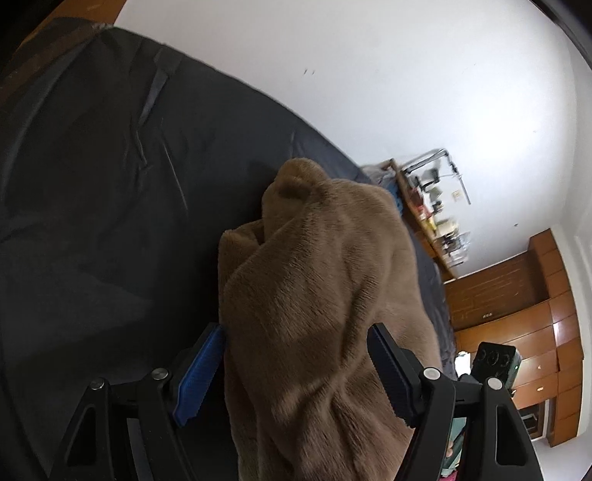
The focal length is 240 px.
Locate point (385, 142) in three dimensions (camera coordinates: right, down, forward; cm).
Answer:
(65.6, -74.0, 157.1)

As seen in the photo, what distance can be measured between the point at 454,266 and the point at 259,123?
352.4 centimetres

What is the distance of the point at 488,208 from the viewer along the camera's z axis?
2.068 m

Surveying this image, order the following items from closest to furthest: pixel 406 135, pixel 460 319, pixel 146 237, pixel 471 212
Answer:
pixel 146 237
pixel 406 135
pixel 471 212
pixel 460 319

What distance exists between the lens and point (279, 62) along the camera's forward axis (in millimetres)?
1092

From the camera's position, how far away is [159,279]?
0.113 m

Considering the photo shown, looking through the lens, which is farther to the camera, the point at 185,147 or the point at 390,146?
the point at 390,146

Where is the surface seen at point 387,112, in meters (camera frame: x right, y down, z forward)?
(0.610, -0.878, 1.356)

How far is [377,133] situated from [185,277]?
1.728m

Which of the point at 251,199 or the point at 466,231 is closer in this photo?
the point at 251,199

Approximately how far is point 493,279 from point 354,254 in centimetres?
491.3

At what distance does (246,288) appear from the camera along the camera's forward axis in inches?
4.60

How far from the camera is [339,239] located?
0.463 ft

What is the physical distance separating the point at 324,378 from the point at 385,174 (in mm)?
1815

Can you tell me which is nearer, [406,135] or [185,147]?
[185,147]

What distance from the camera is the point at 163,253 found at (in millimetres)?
120

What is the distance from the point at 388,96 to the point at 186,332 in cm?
164.8

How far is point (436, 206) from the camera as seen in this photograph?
79.72 inches

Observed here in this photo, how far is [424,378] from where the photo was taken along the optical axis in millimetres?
61

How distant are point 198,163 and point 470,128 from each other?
201.5 cm

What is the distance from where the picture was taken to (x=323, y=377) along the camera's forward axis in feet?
0.314

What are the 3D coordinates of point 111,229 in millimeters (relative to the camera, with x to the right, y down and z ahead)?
(-100, -8, 100)

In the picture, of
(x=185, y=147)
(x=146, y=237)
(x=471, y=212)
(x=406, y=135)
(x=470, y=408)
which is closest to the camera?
(x=470, y=408)
